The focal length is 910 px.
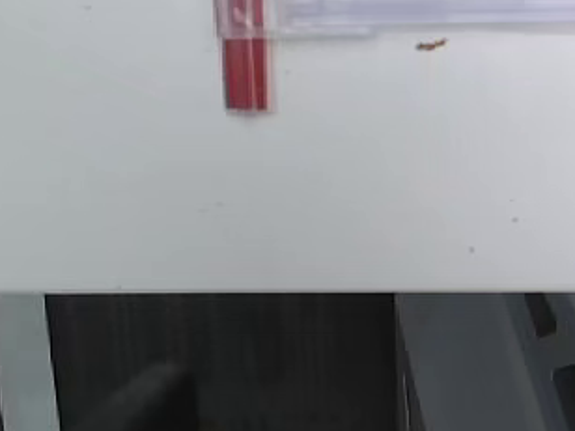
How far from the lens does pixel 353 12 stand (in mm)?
215

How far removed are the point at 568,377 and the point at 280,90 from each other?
438mm

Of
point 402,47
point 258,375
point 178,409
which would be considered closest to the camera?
point 178,409

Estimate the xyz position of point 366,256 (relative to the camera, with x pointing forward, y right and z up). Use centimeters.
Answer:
(23.3, 2.0, -1.1)

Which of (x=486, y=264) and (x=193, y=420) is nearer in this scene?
(x=193, y=420)

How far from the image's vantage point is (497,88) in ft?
0.71

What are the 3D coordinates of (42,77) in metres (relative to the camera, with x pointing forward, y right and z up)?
(0.228, -0.058, 0.033)

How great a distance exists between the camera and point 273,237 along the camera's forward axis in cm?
23.4

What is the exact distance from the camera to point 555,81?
215 millimetres

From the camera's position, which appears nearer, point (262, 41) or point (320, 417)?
point (262, 41)

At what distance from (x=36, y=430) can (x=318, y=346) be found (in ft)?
1.04

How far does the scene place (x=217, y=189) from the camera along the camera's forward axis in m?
0.23

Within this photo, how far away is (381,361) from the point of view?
3.170ft

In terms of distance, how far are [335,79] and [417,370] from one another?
0.56m

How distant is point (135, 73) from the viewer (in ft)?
0.74

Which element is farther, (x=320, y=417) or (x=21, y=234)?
(x=320, y=417)

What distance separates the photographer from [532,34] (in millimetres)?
212

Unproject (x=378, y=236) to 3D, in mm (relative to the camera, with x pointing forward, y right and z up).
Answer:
(231, 23, -5)

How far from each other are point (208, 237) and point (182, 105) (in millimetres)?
34

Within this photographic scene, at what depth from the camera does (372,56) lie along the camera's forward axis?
21.8 cm

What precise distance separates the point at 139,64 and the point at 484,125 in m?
0.08

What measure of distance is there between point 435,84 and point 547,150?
0.03 meters

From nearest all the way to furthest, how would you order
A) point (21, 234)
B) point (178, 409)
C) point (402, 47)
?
point (178, 409) < point (402, 47) < point (21, 234)
